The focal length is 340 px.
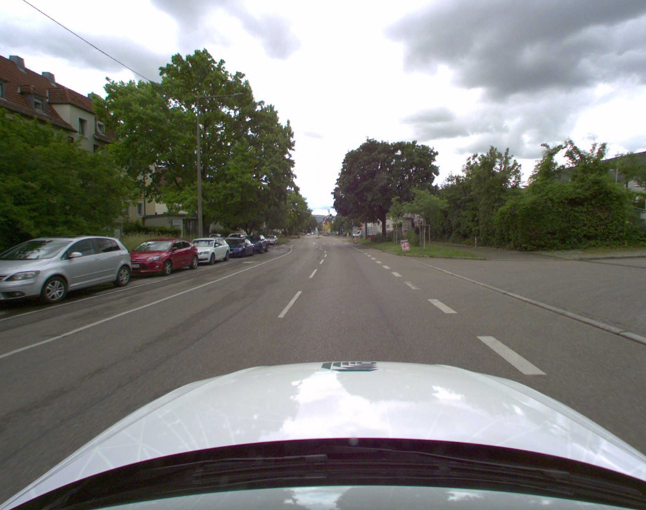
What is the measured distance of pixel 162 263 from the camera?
13.4 m

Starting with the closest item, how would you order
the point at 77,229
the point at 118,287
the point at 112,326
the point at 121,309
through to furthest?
the point at 112,326, the point at 121,309, the point at 118,287, the point at 77,229

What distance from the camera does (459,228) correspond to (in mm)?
30032

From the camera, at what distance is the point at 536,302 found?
6.93 m

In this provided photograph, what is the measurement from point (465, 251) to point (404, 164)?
22.7 meters

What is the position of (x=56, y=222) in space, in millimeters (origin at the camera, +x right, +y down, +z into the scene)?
(-9792, -1233, 13113)

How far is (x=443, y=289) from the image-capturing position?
9.15 meters

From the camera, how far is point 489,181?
73.7 feet

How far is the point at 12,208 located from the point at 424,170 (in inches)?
1506

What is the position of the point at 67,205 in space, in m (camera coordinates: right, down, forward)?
(-10.08, -1.97, 13.96)

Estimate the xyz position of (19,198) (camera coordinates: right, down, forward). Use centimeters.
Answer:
(-1033, -194, 1215)

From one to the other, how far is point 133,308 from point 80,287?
8.38 feet

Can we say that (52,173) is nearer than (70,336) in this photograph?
No

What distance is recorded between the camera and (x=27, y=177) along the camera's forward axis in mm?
12231

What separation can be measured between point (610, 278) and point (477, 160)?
62.5ft

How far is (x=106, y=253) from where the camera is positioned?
10289 millimetres

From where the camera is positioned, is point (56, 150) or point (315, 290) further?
point (56, 150)

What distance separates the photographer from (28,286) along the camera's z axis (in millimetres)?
7856

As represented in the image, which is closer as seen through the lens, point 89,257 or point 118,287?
point 89,257

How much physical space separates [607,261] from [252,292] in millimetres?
15309

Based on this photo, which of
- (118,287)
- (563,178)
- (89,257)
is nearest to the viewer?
(89,257)

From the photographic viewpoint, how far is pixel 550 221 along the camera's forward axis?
18540 mm

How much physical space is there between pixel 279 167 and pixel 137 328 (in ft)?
98.4
